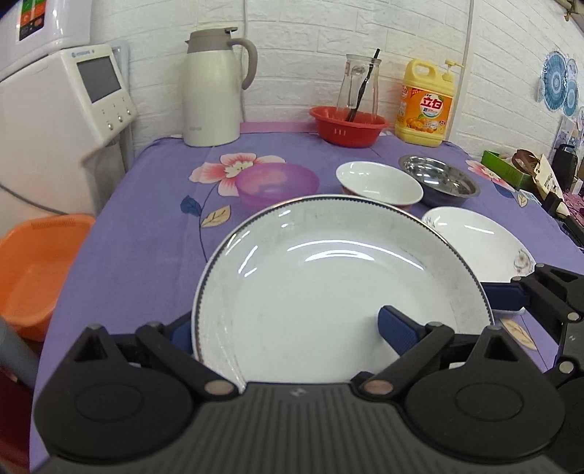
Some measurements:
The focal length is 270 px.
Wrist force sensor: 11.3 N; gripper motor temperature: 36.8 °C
Distance from the spot at pixel column 145, row 119 to the spot at pixel column 328, row 284, in centimeters? The real-world distance between the spot at pixel column 328, row 284 and the spot at pixel column 145, row 119 is approximately 66 centimetres.
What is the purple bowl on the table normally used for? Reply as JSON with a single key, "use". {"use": "holding food"}
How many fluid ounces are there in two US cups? 16 fluid ounces
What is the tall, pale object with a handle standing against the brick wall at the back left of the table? It is a pitcher-style jug, like a thermal carafe.
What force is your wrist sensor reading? 11.3 N
Quick one: depth of the spot at pixel column 328, row 284, in centimeters? Along the camera's viewing axis, the spot at pixel column 328, row 284 is 17 centimetres out.
Distance of the spot at pixel column 92, row 82 from the lens, in centimeters? The spot at pixel column 92, row 82 is at a depth of 33 centimetres.
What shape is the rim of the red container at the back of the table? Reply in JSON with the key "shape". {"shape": "round"}
